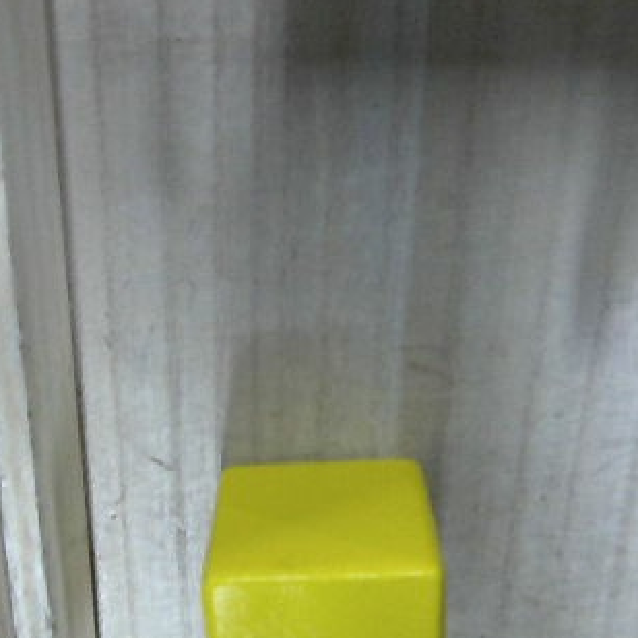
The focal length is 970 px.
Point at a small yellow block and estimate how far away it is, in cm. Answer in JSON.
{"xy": [325, 564], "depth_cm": 19.0}
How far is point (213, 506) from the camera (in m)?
0.24
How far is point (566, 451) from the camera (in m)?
0.23
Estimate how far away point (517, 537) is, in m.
0.24
